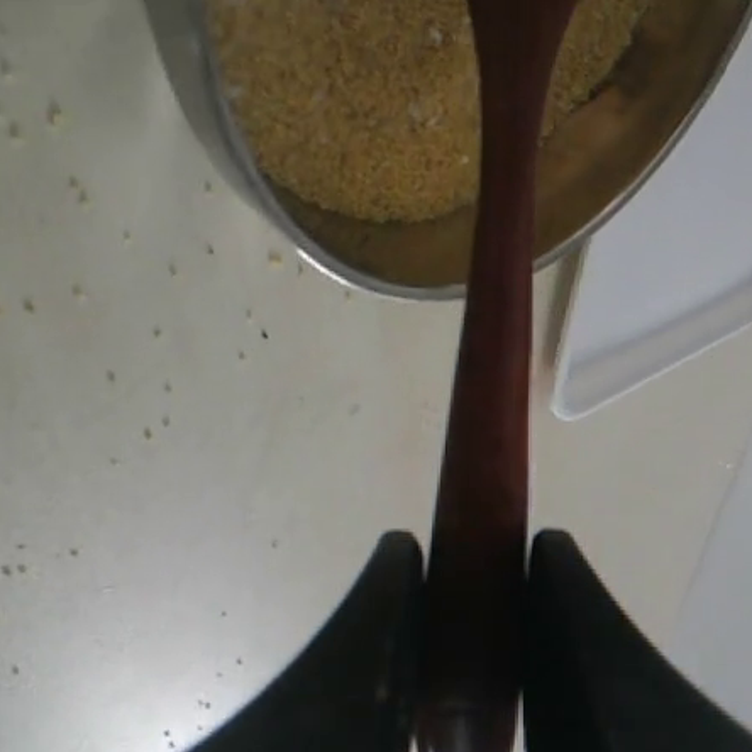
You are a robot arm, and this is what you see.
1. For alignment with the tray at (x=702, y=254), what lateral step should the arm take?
4.3 inches to the right, approximately.
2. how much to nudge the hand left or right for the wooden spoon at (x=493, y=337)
That's 0.1 inches to the right.
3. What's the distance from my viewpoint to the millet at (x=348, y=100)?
It's 6.2 inches away.
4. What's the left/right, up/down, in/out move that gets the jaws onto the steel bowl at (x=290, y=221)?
You'd move 1.2 inches to the left, 1.9 inches up and 1.4 inches forward.
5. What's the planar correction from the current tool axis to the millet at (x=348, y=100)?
0.9 inches to the left and 2.5 inches up to line up with the millet at (x=348, y=100).
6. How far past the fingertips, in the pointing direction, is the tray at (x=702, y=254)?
Roughly 11.4 inches ahead of the tips.
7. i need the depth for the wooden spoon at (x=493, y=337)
4.4 inches from the camera.
